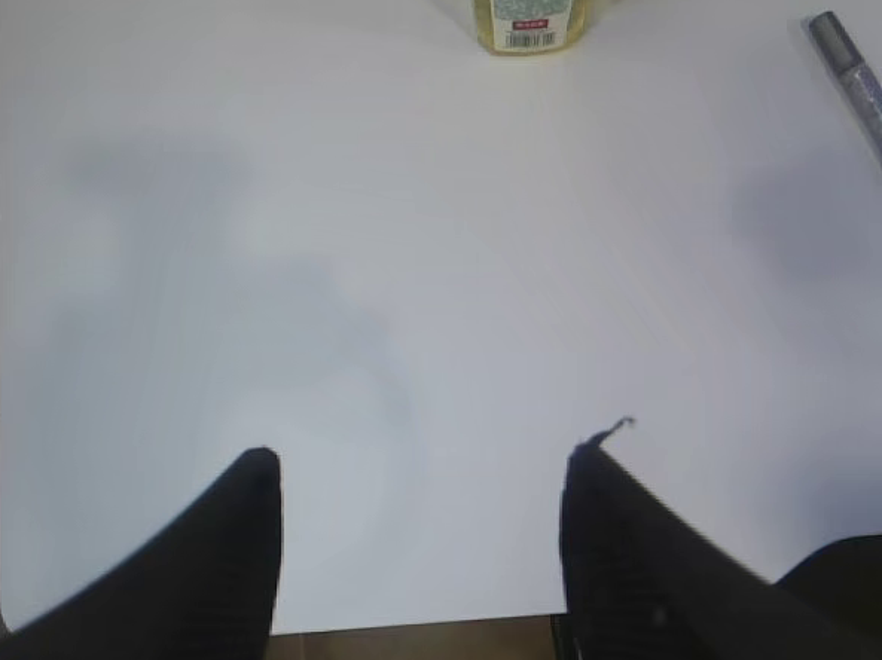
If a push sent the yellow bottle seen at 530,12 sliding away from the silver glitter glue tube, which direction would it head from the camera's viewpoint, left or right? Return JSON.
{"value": "left"}

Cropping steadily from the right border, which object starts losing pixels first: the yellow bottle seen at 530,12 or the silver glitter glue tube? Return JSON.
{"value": "the silver glitter glue tube"}

